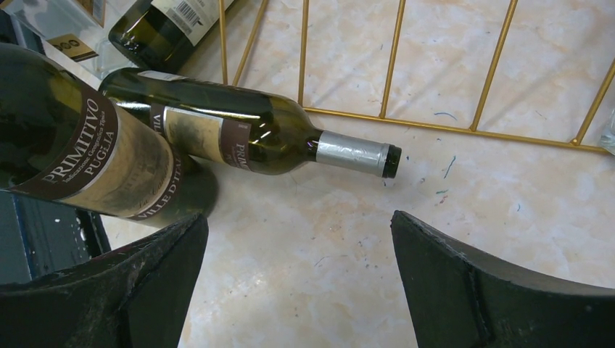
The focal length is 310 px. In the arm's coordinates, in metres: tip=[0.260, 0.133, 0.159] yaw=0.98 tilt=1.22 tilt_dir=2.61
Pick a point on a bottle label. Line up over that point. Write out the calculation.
Bottle label: pixel (212, 137)
Going straight down, the gripper lands at: (325, 253)
Offset right in the picture ≈ -0.090 m
Offset up in the picture ≈ 0.091 m
Picture right, in the arm's axes = (cos(yaw), sin(yaw)) = (cos(0.98), sin(0.98)) = (0.557, 0.830)
Picture up, in the arm's axes = (-sin(yaw), cos(yaw)) = (-0.830, 0.557)
Move = offset right × picture right + offset up × picture up = -0.090 × (0.557, 0.830) + 0.091 × (-0.830, 0.557) = (-0.126, -0.024) m
New position = tip + move = (0.260, 0.133) + (-0.126, -0.024) = (0.134, 0.109) m
Distance to move = √((-0.126)² + (-0.024)²) = 0.128 m
Lined up already (within 0.02 m)? 0.128 ≥ 0.02, so no
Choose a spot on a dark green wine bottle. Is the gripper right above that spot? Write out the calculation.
Dark green wine bottle: pixel (157, 32)
Going straight down, the gripper lands at: (325, 253)
Offset right in the picture ≈ -0.169 m
Offset up in the picture ≈ 0.221 m
Picture right, in the arm's axes = (cos(yaw), sin(yaw)) = (cos(0.98), sin(0.98)) = (0.557, 0.830)
Picture up, in the arm's axes = (-sin(yaw), cos(yaw)) = (-0.830, 0.557)
Move = offset right × picture right + offset up × picture up = -0.169 × (0.557, 0.830) + 0.221 × (-0.830, 0.557) = (-0.278, -0.017) m
New position = tip + move = (0.260, 0.133) + (-0.278, -0.017) = (-0.018, 0.116) m
Distance to move = √((-0.278)² + (-0.017)²) = 0.279 m
Lined up (within 0.02 m)? 0.279 ≥ 0.02, so no
